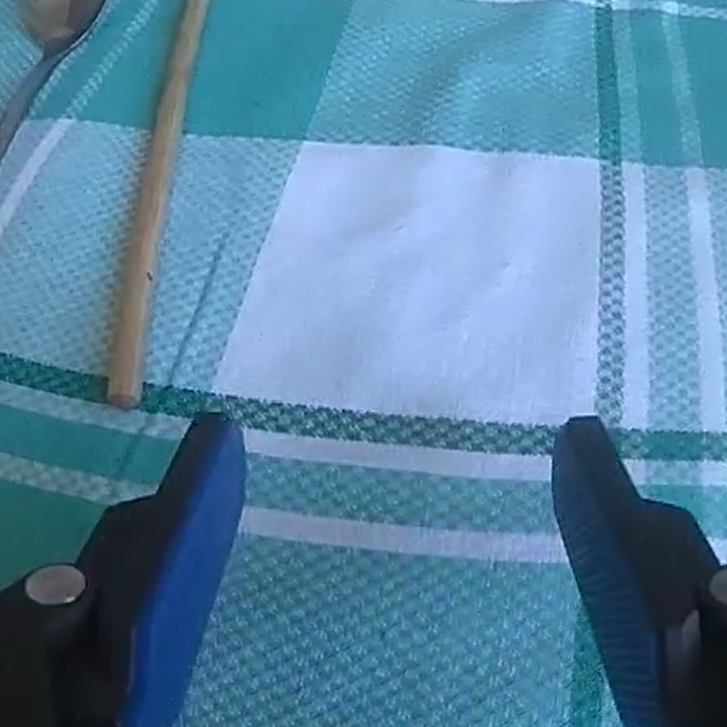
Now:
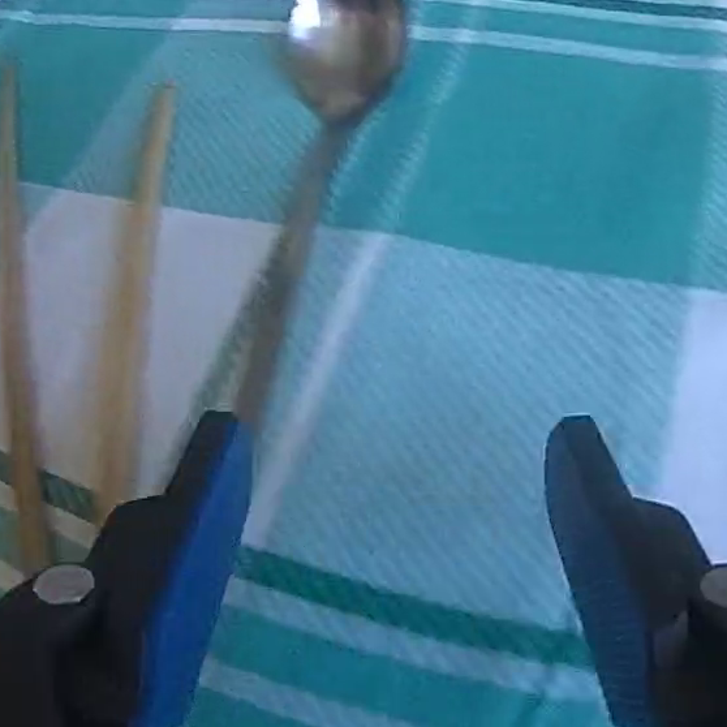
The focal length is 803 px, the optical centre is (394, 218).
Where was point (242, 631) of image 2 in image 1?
out of view
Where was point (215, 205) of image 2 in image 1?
out of view
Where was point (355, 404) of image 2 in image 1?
[29, 234]
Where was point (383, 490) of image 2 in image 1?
[41, 291]
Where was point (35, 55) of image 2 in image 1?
out of view
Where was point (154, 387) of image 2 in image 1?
out of view
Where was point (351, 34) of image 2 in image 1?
out of view
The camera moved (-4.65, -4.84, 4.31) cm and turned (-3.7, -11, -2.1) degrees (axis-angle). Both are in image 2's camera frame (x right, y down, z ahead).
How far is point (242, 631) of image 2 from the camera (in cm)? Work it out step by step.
Match in image 1: out of view, so can't triangulate
Estimated depth ≈ 13.1 cm
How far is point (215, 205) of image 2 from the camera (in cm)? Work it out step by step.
Match in image 1: out of view, so can't triangulate
Estimated depth ≈ 20.0 cm
